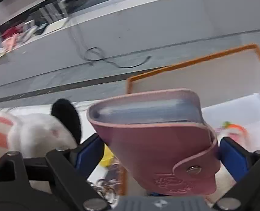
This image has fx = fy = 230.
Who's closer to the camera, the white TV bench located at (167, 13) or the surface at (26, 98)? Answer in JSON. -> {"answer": "white TV bench located at (167, 13)"}
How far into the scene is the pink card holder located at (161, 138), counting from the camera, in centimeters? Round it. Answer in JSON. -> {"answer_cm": 11}
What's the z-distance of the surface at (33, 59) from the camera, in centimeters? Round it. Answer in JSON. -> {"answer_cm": 169}
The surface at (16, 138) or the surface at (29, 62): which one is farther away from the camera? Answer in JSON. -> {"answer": "surface at (29, 62)"}
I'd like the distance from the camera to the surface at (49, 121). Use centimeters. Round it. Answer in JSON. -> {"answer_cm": 16}
